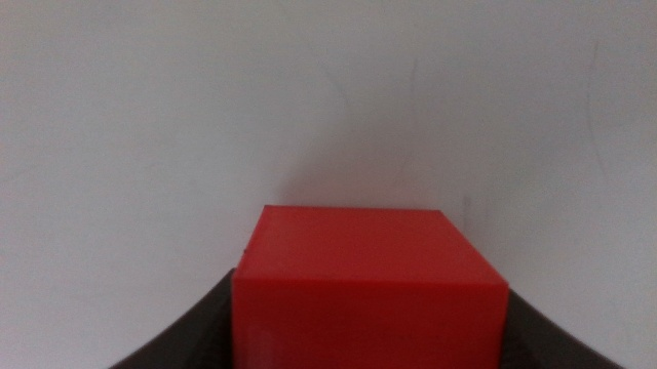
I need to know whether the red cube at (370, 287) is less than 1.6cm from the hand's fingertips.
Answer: No.
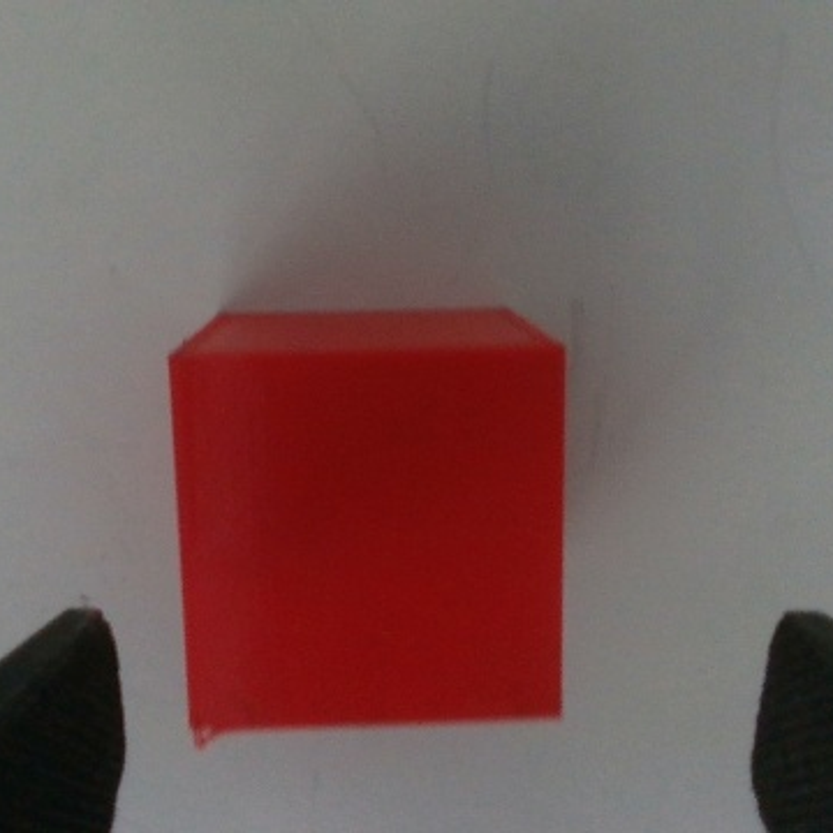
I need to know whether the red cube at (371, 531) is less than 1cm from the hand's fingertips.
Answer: No.
